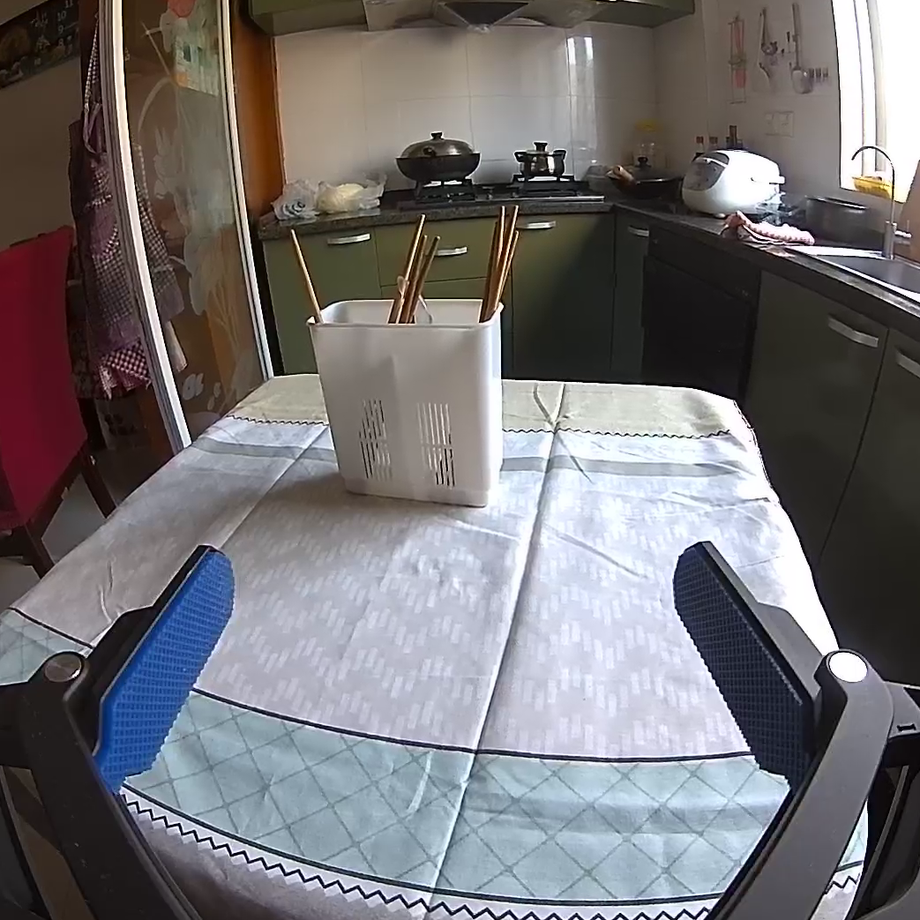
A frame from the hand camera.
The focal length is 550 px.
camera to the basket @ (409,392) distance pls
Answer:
15.7 in
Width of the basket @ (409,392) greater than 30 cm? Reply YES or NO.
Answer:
NO
